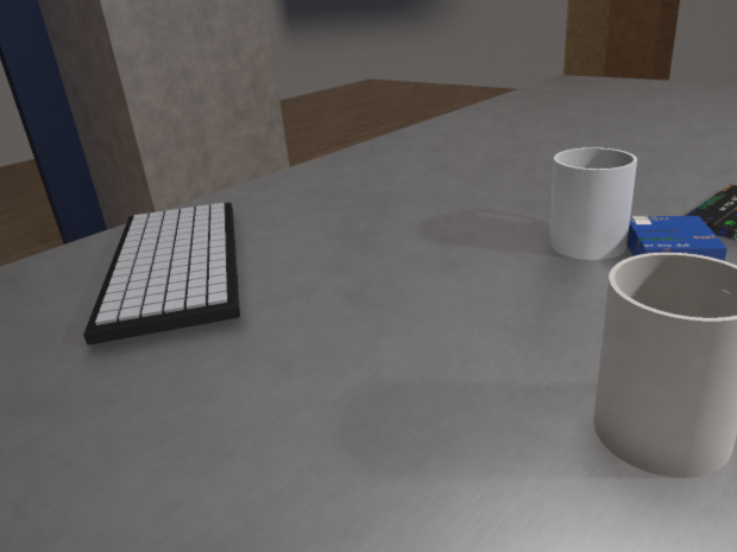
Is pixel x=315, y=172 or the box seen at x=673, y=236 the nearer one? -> That would be the box seen at x=673, y=236.
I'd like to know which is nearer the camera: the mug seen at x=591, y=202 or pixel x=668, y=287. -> Pixel x=668, y=287 is closer.
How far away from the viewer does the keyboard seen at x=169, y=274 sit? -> 618 mm.
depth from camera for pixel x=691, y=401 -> Its depth is about 314 mm.
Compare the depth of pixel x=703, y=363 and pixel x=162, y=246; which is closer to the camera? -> Pixel x=703, y=363 is closer to the camera.
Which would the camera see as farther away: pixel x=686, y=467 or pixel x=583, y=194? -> Pixel x=583, y=194 is further.
